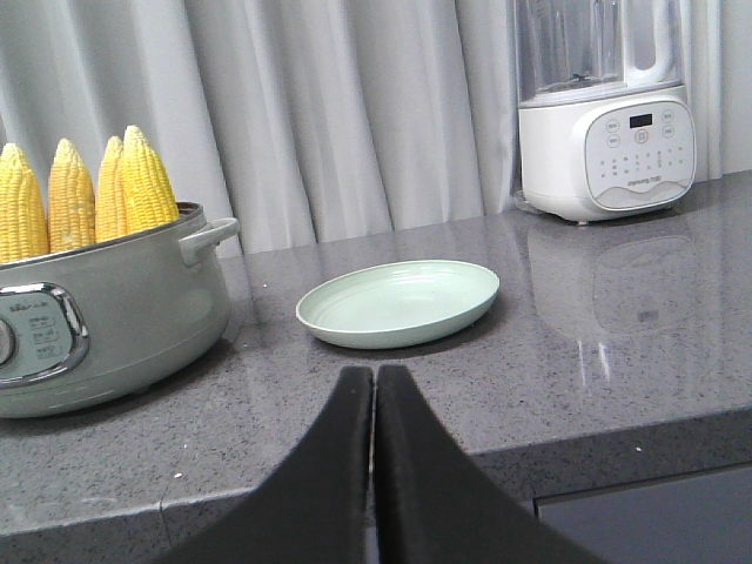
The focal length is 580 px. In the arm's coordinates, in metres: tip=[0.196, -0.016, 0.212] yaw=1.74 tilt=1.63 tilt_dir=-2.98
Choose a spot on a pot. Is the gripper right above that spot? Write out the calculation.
Pot: pixel (102, 317)
Where the gripper would land: below the image
Gap right in the image ~ -0.222 m
Gap up in the image ~ 0.313 m
Image right, in the arm's axes = (cos(yaw), sin(yaw)) = (cos(1.74), sin(1.74)) = (-0.168, 0.986)
Image up, in the arm's axes = (-sin(yaw), cos(yaw)) = (-0.986, -0.168)
Move = gap right * image right + gap up * image up = -0.222 * (-0.168, 0.986) + 0.313 * (-0.986, -0.168) = (-0.271, -0.271) m
Target = tip + move = (0.196, -0.016) + (-0.271, -0.271) = (-0.075, -0.287) m
Length of the move = sqrt((-0.271)**2 + (-0.271)**2) = 0.383 m
Lined up (within 0.02 m)? 0.383 >= 0.02, so no
